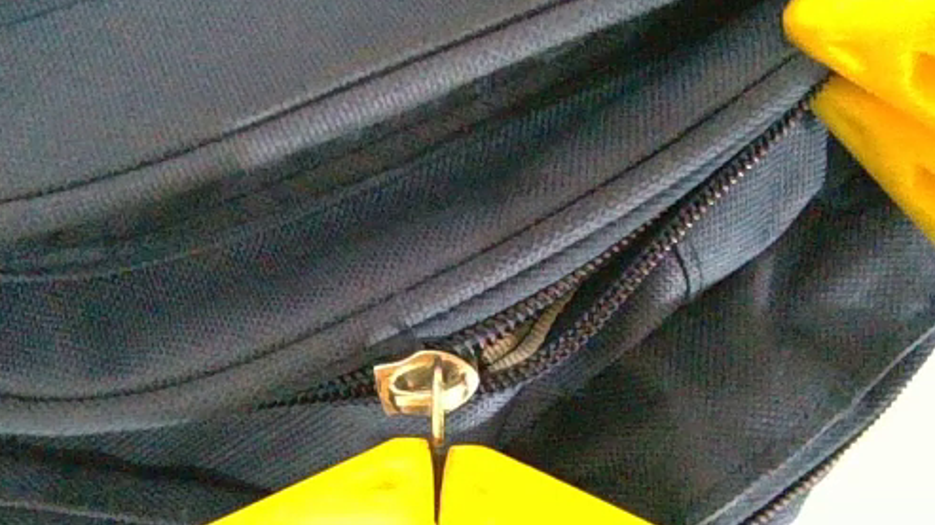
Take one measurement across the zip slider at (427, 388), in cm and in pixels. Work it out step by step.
Actual size ≈ 1.2 cm
Opposite edges: (390, 364), (457, 408)
Apparent size = √((457 − 390)² + (408 − 364)²) = 80 px
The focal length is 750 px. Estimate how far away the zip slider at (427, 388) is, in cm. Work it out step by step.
Distance = focal length × actual size / apparent size = 750 × 1.2 / 80 = 11.2 cm
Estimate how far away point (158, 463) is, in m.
0.123
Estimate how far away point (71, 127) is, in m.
0.100
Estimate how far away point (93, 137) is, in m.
0.099
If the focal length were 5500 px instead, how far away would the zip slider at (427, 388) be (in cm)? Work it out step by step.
Distance = focal length × actual size / apparent size = 5500 × 1.2 / 80 = 82.5 cm
